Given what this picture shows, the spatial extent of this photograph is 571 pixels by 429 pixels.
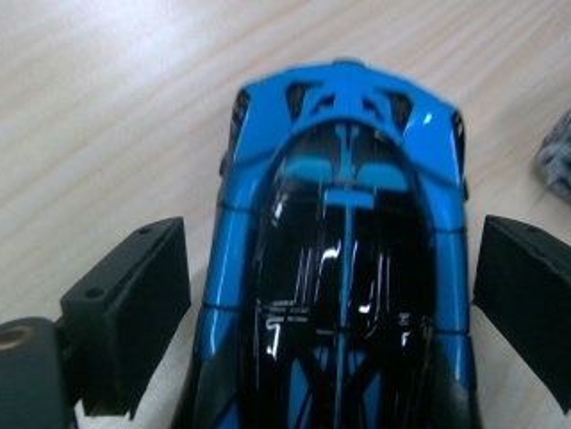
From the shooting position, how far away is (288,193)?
83mm

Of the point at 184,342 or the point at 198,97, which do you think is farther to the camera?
the point at 198,97

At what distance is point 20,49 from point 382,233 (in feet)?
0.521

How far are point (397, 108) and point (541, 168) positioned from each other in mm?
59

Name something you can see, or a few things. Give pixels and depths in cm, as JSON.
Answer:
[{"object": "blue toy car", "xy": [341, 260], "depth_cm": 7.2}]

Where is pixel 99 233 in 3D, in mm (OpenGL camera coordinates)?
(-58, -6, -122)

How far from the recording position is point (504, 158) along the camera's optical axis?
13.3cm

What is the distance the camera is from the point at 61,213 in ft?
0.410

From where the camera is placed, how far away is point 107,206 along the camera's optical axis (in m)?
0.126

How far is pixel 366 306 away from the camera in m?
0.079

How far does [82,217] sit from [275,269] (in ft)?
0.267

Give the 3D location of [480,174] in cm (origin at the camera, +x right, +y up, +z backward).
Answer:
(6.7, 1.4, -13.1)

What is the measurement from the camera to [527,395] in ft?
0.336

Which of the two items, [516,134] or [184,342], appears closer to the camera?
[184,342]

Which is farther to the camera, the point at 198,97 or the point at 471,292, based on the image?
the point at 198,97

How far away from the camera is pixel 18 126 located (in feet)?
0.456

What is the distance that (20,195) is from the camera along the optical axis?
12.8 cm

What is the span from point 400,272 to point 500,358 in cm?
5.0
